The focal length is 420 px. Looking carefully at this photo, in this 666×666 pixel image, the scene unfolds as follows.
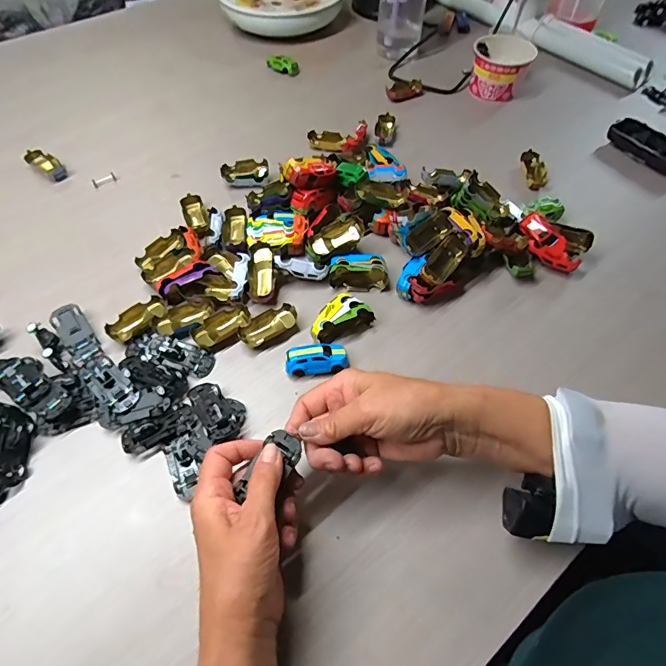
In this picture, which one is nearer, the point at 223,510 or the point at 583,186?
the point at 223,510

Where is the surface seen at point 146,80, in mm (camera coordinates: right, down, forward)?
(-336, -455, 756)

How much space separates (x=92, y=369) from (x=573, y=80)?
0.821m

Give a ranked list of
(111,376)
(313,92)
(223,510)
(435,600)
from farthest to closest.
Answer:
(313,92) → (111,376) → (435,600) → (223,510)

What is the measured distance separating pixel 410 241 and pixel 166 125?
45.1cm

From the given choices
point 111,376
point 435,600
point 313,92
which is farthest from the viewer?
point 313,92

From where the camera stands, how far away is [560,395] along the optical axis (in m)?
0.328

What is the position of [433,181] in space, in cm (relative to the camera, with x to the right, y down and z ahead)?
(12.8, -19.4, 53.9)

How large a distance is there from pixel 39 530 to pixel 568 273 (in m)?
0.584

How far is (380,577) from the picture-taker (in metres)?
0.332

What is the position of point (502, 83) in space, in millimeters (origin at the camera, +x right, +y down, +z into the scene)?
(267, -392, 659)

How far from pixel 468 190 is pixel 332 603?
17.82 inches

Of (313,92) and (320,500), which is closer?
(320,500)

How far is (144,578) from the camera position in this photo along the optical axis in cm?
33.1

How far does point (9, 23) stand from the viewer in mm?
1590

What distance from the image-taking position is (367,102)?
67.3cm

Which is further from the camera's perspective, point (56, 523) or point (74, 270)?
point (74, 270)

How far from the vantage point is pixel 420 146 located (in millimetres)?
644

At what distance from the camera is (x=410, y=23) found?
746 millimetres

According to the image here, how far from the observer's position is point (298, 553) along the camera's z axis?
0.336 m

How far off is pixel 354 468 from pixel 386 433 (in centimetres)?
4.2

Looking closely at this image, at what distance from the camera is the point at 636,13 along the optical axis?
2.493 feet

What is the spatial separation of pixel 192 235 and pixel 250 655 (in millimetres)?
414
